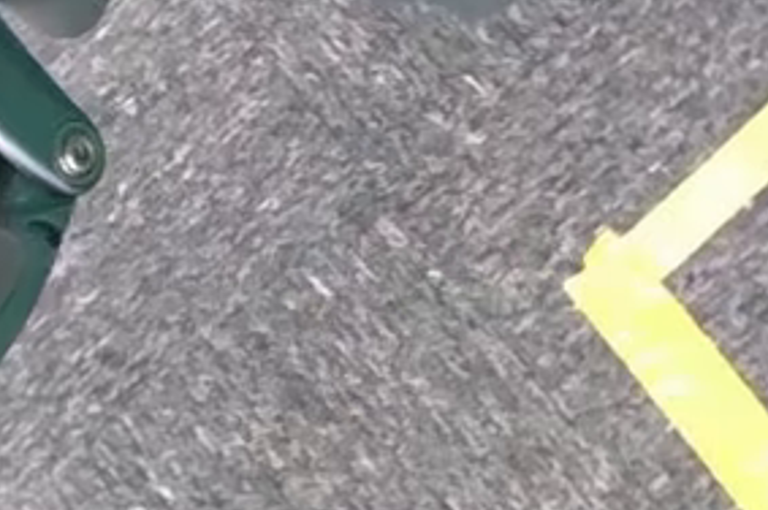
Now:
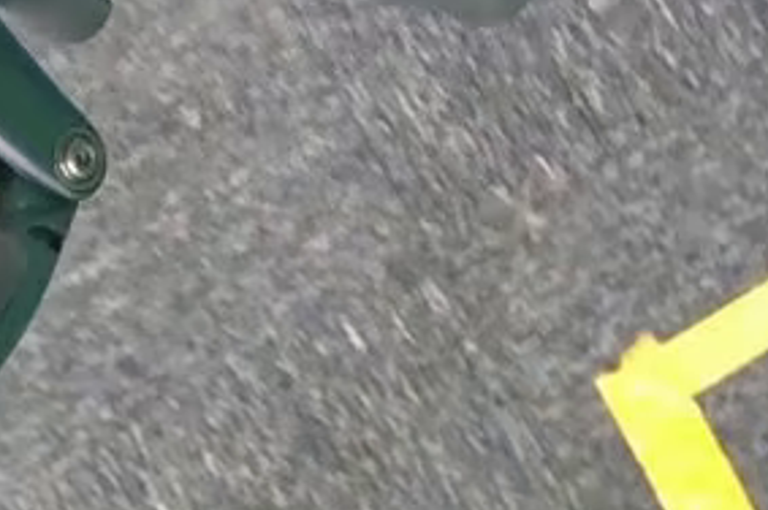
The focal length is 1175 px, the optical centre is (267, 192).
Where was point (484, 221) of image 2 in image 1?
[425, 149]
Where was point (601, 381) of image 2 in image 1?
[568, 284]
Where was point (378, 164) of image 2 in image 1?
[314, 114]
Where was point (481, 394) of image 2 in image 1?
[453, 319]
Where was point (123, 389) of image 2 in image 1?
[107, 381]
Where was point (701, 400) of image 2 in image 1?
[670, 284]
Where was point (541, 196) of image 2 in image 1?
[477, 114]
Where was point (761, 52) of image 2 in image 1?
out of view
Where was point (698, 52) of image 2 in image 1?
out of view
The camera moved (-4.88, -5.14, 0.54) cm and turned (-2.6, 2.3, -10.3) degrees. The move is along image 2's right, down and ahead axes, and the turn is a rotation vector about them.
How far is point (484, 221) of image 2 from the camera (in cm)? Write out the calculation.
In image 1: (425, 149)
Lens distortion: small
Corrected for the turn = (425, 149) rotated by (2.6, -2.3, 10.3) degrees = (388, 121)
Disparity in y = 121 − 221 = -100 px
Pixels from centre = 121 − 192 = -71 px
Depth = (focal length × move down − pixels from centre × move ahead) ÷ disparity = (1175 × (-5.14) − (-71) × 0.54) ÷ (-100) = (-6039.5 − (-38.34)) ÷ (-100) = -6001.16 ÷ (-100) = 60.0 cm
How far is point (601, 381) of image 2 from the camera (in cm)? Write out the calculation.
In image 1: (568, 284)
Lens distortion: small
Corrected for the turn = (568, 284) rotated by (2.6, -2.3, 10.3) degrees = (501, 278)
Disparity in y = 278 − 381 = -103 px
Pixels from centre = 278 − 192 = 86 px
Depth = (focal length × move down − pixels from centre × move ahead) ÷ disparity = (1175 × (-5.14) − 86 × 0.54) ÷ (-103) = (-6039.5 − 46.44) ÷ (-103) = -6085.94 ÷ (-103) = 59.1 cm
